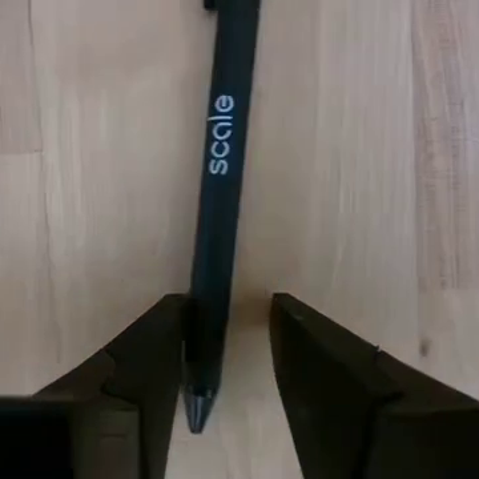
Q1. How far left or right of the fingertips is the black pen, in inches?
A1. 0.3 in to the left.

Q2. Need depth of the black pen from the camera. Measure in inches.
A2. ~3.8 in.

